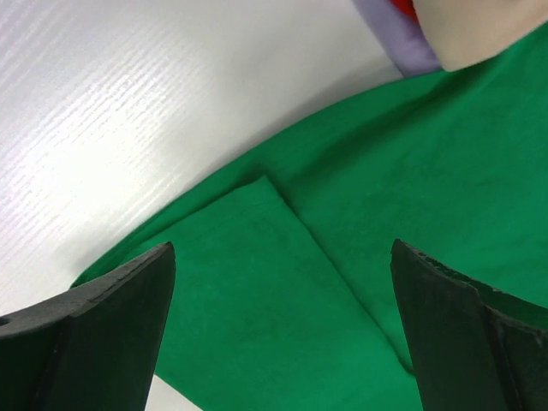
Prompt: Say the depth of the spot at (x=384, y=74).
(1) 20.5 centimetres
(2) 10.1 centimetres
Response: 1

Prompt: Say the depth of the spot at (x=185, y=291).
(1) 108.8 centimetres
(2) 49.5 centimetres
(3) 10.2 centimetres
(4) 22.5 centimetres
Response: 4

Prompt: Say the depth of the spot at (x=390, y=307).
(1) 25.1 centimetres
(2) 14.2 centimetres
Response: 1

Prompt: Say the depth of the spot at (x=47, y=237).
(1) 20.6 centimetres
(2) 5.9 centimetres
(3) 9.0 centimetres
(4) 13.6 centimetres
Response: 1

